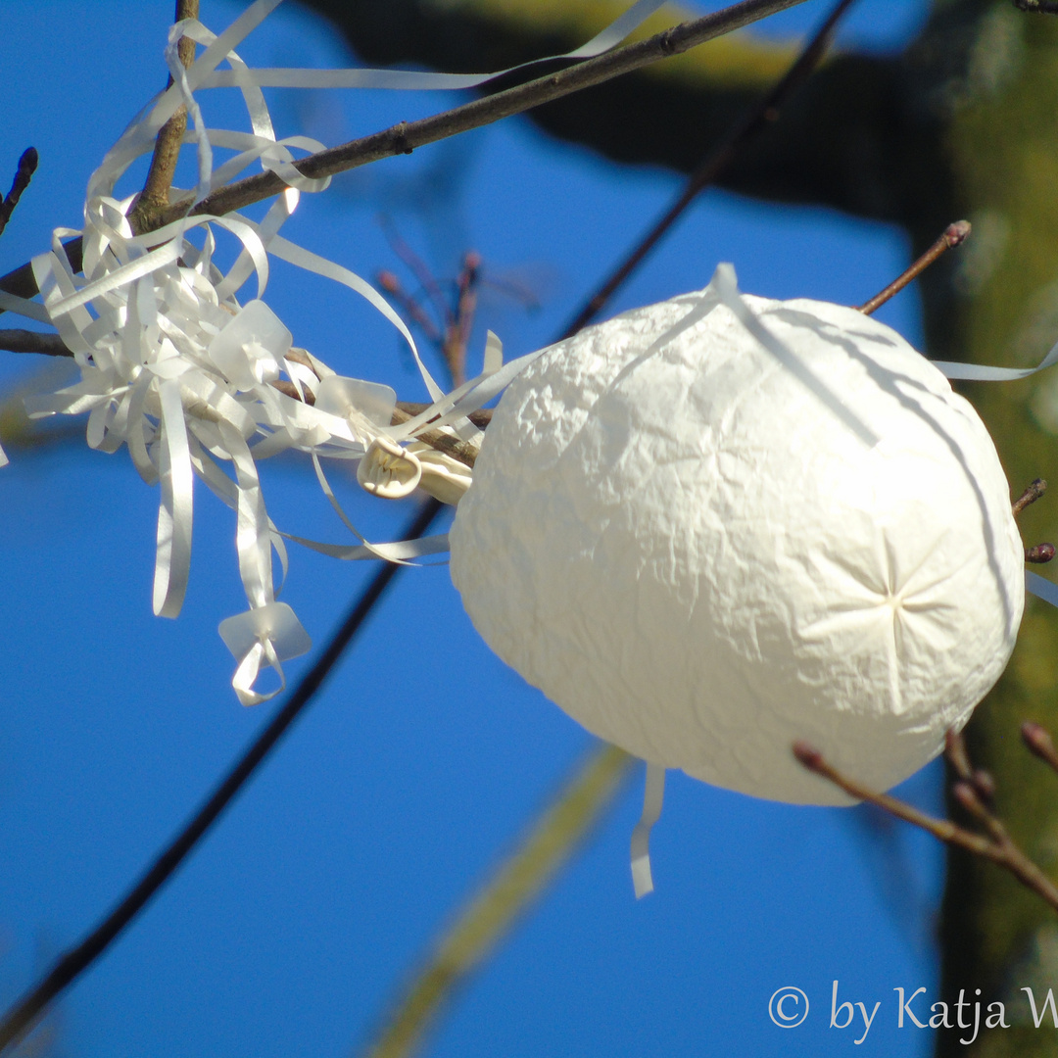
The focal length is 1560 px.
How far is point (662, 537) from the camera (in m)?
0.299
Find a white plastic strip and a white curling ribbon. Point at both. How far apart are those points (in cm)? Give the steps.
White plastic strip: at (1046, 360), depth ~ 33.8 cm
White curling ribbon: at (173, 508), depth ~ 33.2 cm
Difference across the image ~ 19.1 cm
Depth difference = 33.8 - 33.2 = 0.6 cm
Distance = sqrt(difference across the image**2 + depth difference**2) = sqrt(19.1**2 + 0.6**2) = 19.1 cm
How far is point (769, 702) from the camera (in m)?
0.303
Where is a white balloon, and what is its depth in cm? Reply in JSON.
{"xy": [746, 544], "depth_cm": 29.6}
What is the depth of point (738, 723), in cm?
30.7
